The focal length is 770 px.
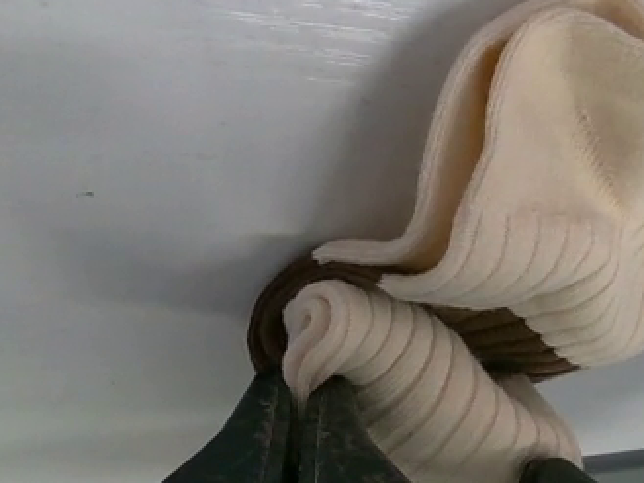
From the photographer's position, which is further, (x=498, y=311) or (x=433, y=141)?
(x=498, y=311)

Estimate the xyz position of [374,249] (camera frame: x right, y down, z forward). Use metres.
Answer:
(0.010, 0.002, 0.138)

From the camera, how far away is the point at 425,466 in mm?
143

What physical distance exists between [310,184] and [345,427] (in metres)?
0.043

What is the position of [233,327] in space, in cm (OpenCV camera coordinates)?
(-1.8, 1.8, 15.5)

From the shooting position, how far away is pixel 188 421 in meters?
0.178

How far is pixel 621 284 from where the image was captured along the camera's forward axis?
0.146 metres

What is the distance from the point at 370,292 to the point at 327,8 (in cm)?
5.4

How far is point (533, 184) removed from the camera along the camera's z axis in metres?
0.128

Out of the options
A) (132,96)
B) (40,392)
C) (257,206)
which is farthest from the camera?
(40,392)

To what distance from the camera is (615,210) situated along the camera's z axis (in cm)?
13.8

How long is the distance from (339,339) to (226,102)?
0.045 meters

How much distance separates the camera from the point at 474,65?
0.116 m

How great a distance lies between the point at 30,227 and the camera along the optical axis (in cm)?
12.4

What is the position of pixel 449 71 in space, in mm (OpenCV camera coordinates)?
(20, -26, 121)

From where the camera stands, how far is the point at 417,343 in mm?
138

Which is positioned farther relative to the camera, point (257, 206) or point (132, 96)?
point (257, 206)

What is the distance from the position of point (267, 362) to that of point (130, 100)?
0.220 ft

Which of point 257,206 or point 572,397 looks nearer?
point 257,206

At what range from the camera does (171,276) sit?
0.140 metres

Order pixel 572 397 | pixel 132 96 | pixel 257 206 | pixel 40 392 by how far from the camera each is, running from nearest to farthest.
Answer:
pixel 132 96, pixel 257 206, pixel 40 392, pixel 572 397

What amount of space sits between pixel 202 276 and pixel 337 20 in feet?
0.181
